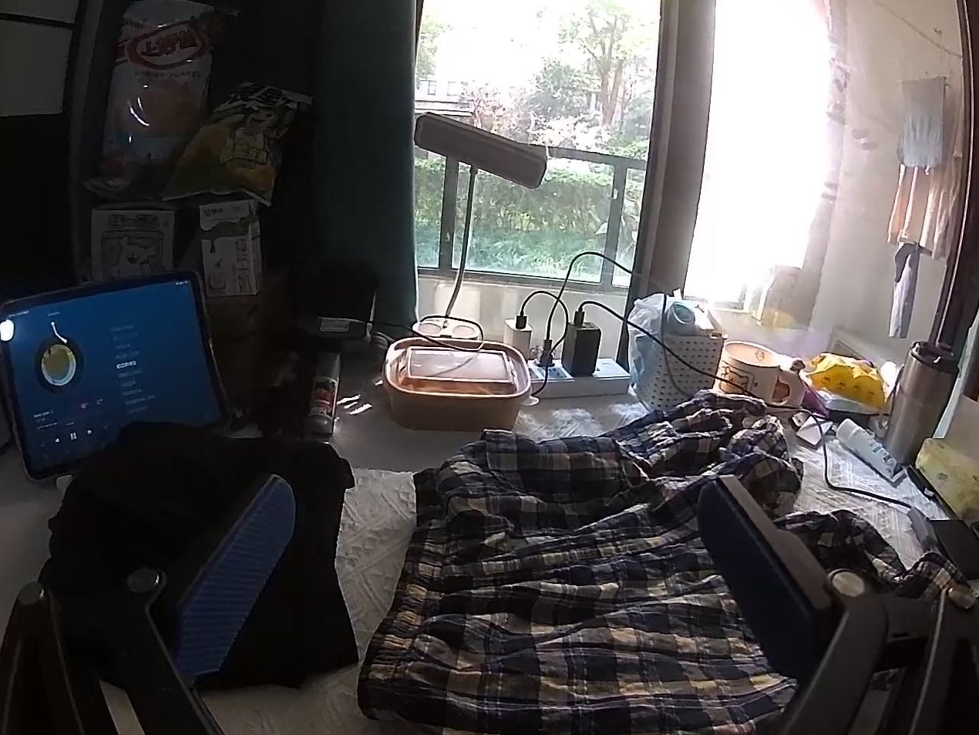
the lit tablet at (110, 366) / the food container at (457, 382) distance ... 39 cm.
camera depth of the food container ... 53 cm.
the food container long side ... 17 cm.
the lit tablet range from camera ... 36 cm.
